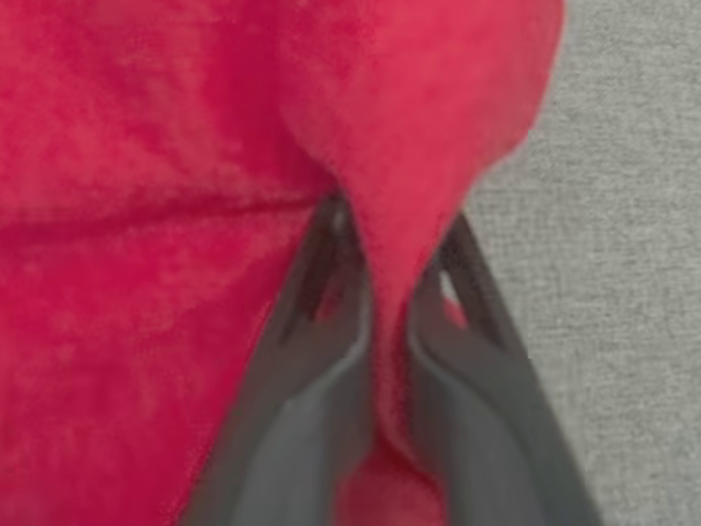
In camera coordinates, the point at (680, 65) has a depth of 22.2cm.
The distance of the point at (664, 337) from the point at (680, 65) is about 7.5cm.
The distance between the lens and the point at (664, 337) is 19.4cm.
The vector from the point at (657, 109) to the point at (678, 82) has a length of 1.3cm.
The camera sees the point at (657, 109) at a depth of 21.4cm.
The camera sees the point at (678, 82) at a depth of 22.1cm.
